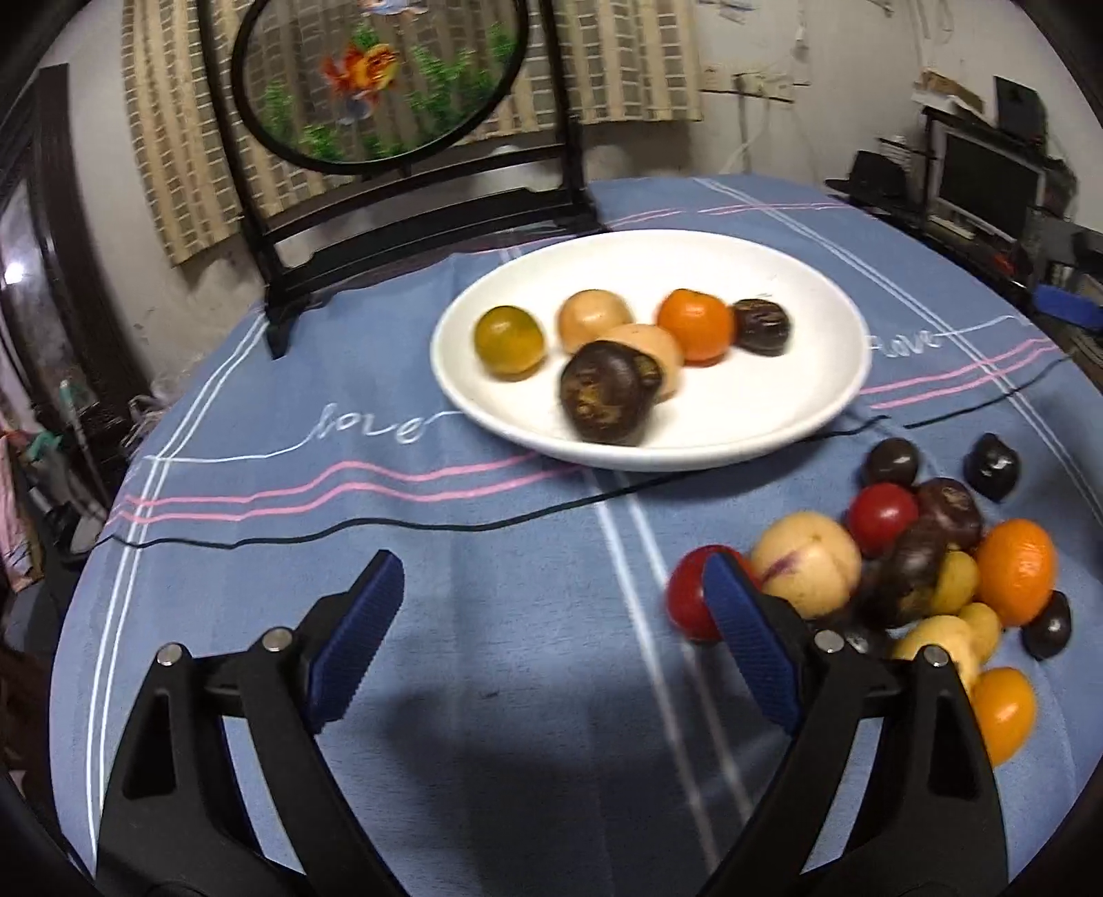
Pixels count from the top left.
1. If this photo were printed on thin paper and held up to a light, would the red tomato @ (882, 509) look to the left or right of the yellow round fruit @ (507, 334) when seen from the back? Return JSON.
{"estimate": "left"}
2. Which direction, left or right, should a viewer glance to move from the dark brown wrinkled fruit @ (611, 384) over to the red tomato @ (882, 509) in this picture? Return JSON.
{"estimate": "right"}
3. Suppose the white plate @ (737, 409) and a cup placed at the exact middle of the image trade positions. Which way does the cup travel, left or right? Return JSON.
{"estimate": "right"}
